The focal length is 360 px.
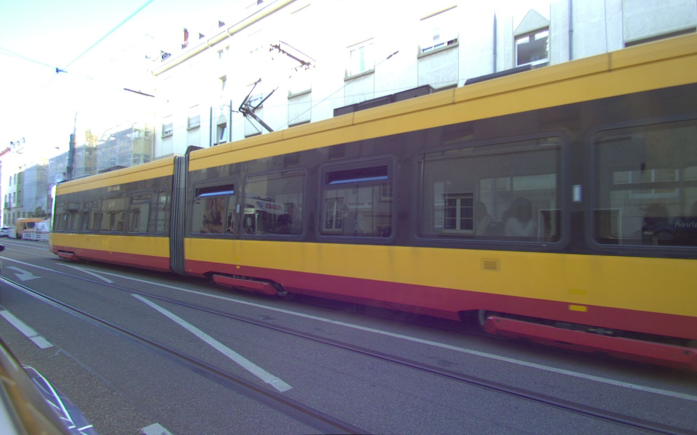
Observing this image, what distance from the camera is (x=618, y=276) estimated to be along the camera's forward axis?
11.7ft

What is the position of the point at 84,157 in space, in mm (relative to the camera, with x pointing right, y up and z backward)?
(-26397, 5853, -36939)

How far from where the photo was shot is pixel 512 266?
4.18m

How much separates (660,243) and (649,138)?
38.7 inches

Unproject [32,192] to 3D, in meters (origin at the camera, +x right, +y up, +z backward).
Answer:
(-42.48, 3.21, -49.59)

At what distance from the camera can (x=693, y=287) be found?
3.23 metres

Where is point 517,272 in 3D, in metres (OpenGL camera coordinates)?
(1.98, -0.62, -4.11)

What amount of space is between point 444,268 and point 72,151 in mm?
45657

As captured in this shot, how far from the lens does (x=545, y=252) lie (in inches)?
155

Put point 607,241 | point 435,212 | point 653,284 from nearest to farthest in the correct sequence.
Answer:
point 653,284, point 607,241, point 435,212

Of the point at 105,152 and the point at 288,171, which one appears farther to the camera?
the point at 105,152

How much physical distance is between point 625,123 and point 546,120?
2.32 feet

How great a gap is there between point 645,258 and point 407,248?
2.52m

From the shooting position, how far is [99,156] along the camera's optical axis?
112ft

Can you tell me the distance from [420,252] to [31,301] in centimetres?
758

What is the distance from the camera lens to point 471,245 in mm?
4431

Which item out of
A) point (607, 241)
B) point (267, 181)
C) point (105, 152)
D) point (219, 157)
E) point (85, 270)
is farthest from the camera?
point (105, 152)

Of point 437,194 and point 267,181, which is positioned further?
point 267,181

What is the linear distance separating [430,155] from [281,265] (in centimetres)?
333

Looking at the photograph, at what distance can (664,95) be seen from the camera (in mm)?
3468

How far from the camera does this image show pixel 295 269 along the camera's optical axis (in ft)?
20.9

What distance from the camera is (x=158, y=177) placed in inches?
389

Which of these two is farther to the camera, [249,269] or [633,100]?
[249,269]
